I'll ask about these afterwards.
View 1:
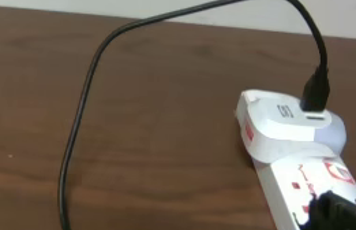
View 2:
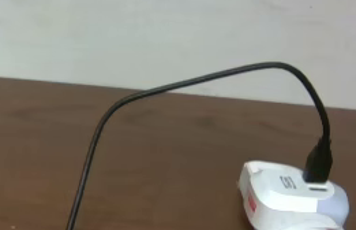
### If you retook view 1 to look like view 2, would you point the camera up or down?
up

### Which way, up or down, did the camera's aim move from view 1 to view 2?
up

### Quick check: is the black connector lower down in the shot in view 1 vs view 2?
no

